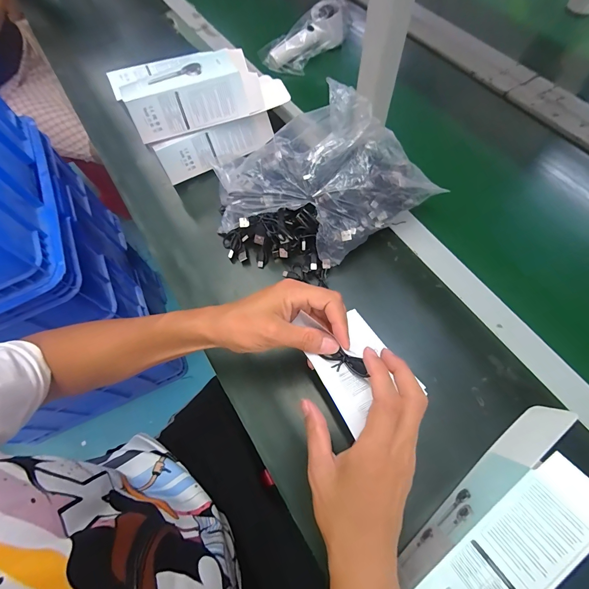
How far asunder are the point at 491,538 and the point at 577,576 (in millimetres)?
55

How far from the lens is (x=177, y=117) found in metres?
0.452

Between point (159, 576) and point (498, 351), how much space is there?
39.2 centimetres

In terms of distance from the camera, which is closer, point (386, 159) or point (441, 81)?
point (386, 159)

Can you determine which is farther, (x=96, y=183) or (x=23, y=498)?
(x=96, y=183)

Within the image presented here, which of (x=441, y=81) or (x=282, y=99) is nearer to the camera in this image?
(x=282, y=99)

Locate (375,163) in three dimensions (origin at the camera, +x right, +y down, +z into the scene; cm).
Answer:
(9.5, -15.3, 37.0)

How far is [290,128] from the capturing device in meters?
0.416

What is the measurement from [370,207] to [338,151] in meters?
0.077

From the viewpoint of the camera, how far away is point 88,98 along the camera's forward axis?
639 mm

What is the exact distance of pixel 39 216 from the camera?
0.578 meters

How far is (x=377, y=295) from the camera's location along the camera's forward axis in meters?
0.432

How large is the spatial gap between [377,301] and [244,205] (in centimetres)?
21.8

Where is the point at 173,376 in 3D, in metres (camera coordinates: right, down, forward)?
(-0.440, 0.299, 1.154)

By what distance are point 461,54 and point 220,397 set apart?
0.796 m

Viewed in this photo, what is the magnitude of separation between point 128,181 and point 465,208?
70.6 centimetres

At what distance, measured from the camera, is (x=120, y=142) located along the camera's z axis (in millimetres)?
598

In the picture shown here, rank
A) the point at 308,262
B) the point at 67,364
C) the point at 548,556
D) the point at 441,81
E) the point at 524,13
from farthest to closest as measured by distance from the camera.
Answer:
the point at 524,13 → the point at 441,81 → the point at 308,262 → the point at 67,364 → the point at 548,556

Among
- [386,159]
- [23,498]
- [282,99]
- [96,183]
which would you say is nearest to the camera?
[23,498]

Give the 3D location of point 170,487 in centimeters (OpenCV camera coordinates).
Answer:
(-15.9, 24.8, 40.7)

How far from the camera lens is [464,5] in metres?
1.041

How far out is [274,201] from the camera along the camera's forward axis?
39.1 centimetres

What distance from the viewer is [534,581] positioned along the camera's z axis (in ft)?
0.785
